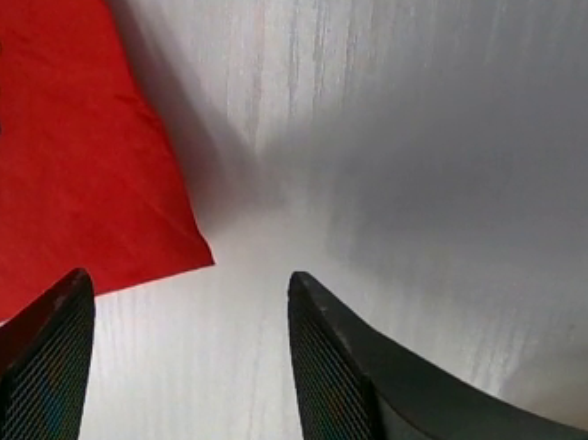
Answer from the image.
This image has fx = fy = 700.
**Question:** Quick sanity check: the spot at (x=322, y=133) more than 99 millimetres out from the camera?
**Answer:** yes

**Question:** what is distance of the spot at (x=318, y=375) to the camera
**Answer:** 11.5 centimetres

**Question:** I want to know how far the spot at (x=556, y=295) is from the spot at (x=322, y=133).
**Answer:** 5.5 centimetres

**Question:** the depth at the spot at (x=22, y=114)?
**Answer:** 19.2 centimetres

